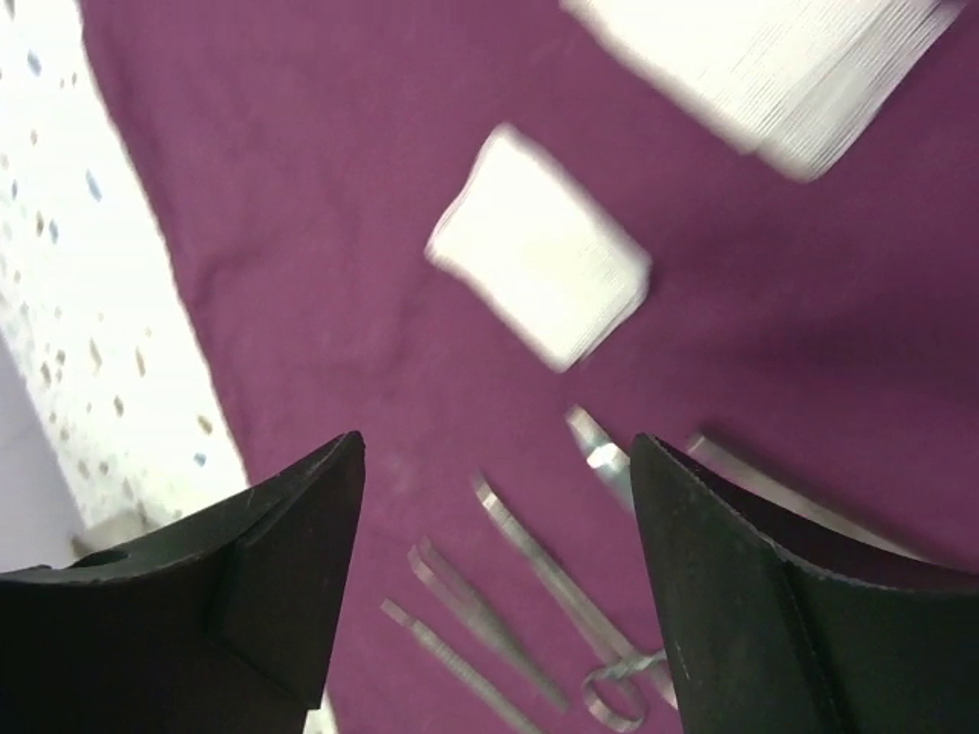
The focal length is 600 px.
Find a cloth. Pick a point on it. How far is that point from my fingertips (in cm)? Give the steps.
Where the fingertips would meet: at (496, 449), depth: about 14.9 cm
Cloth: at (522, 236), depth: about 19.2 cm
Ahead = object depth - fingertip depth = 19.2 - 14.9 = 4.3 cm
Right of the fingertips: about 0.8 cm
Down from the fingertips: about -6.3 cm
Total distance = sqrt(ahead^2 + right^2 + down^2) = sqrt(4.3^2 + 0.8^2 + (-6.3)^2) = 7.7 cm
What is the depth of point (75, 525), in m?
0.674
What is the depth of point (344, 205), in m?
0.235
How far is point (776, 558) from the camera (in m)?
0.075
